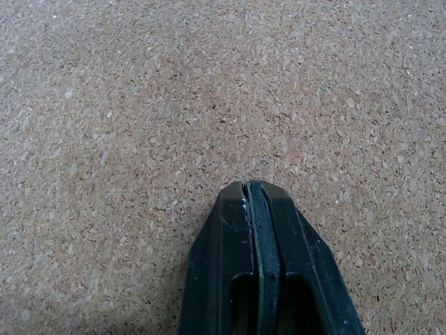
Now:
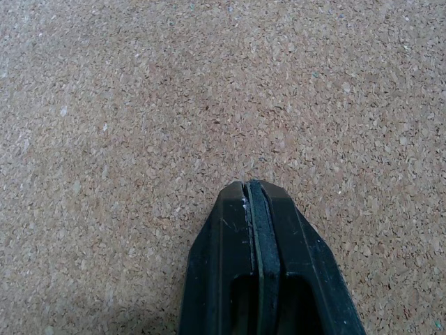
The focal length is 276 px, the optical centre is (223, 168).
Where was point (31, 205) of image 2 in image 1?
[22, 183]
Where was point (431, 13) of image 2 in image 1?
[433, 45]
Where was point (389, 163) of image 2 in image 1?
[385, 179]
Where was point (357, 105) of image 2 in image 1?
[359, 120]
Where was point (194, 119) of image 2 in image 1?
[200, 116]
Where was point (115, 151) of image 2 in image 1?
[117, 139]
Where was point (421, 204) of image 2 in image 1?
[413, 221]
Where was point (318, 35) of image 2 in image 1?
[328, 51]
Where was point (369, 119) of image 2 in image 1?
[370, 135]
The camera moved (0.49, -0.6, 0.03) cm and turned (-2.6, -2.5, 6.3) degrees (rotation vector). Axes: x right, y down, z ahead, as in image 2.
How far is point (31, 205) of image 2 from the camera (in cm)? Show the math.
In image 1: (22, 183)
Lens distortion: small
With the camera's turn undone = (22, 183) rotated by (2.6, 2.5, -6.3) degrees = (42, 191)
Shift in y = 191 − 205 = -14 px
Pixels from centre = 191 − 168 = 23 px
Depth = (focal length × move down − pixels from centre × move ahead) / shift = (276 × (-0.6) − 23 × 0.03) / (-14) = (-165.6 − 0.69) / (-14) = -166.29 / (-14) = 11.9 cm
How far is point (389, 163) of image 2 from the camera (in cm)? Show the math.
In image 1: (385, 179)
Lens distortion: small
With the camera's turn undone = (385, 179) rotated by (2.6, 2.5, -6.3) degrees = (401, 148)
Shift in y = 148 − 163 = -15 px
Pixels from centre = 148 − 168 = -20 px
Depth = (focal length × move down − pixels from centre × move ahead) / shift = (276 × (-0.6) − (-20) × 0.03) / (-15) = (-165.6 − (-0.6)) / (-15) = -165 / (-15) = 11.0 cm
